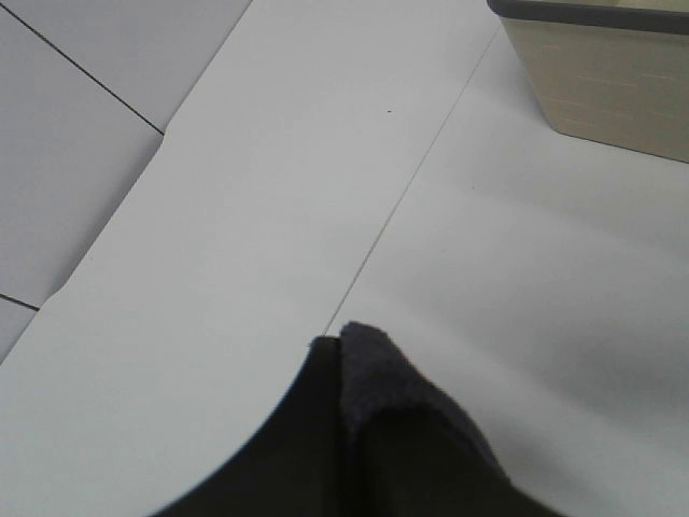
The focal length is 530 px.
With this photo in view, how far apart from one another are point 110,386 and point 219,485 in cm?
84.2

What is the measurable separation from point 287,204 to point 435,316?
1.019 feet

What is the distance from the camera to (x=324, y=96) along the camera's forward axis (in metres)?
0.88

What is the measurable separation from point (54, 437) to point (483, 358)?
673 mm

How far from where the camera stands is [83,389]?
0.84 metres

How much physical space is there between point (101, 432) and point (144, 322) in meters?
0.17

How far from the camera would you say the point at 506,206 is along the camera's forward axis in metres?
0.61

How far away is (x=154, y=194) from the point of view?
3.282 ft

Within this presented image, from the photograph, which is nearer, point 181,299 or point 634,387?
point 634,387

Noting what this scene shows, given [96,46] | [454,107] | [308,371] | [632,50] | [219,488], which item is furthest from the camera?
[96,46]

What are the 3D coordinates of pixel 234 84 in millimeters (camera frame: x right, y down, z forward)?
(-210, -292, 1034)

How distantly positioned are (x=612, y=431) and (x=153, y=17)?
989 mm

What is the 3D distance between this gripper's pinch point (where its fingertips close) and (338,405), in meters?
0.03

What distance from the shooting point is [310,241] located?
0.74 metres

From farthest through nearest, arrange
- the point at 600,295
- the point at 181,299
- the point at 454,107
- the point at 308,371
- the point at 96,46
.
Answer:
the point at 96,46 > the point at 181,299 > the point at 454,107 > the point at 600,295 > the point at 308,371

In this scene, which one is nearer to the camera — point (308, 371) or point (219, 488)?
point (219, 488)

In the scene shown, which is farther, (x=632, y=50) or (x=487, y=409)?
(x=487, y=409)

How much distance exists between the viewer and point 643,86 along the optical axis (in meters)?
0.47

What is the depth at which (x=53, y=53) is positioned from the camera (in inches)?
35.55

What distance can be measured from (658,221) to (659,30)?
19.8 cm

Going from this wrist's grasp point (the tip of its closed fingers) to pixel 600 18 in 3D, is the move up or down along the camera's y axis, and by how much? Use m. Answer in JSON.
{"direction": "up", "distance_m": 0.202}

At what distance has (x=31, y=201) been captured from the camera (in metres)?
0.94

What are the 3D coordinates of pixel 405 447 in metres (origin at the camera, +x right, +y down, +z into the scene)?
(0.009, 0.030, 0.075)

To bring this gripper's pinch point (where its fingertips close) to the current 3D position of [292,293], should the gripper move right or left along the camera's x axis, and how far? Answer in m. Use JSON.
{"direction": "left", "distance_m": 0.068}

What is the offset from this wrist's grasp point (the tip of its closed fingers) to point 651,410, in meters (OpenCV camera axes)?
(0.261, 0.117, 0.332)

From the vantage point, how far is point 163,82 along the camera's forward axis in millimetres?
1055

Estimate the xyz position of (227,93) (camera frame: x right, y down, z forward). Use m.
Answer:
(-0.222, -0.274, 1.031)
